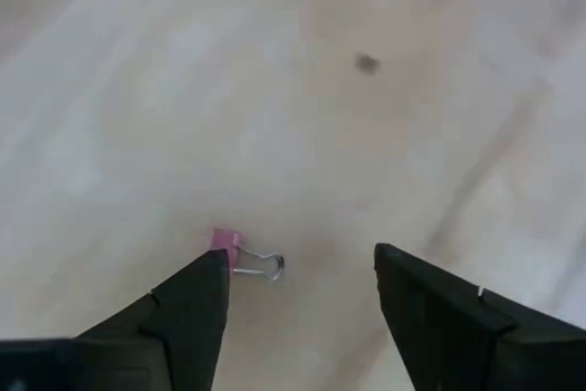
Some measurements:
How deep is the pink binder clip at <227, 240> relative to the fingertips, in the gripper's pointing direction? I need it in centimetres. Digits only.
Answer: 0.7
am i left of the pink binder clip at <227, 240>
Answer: No.
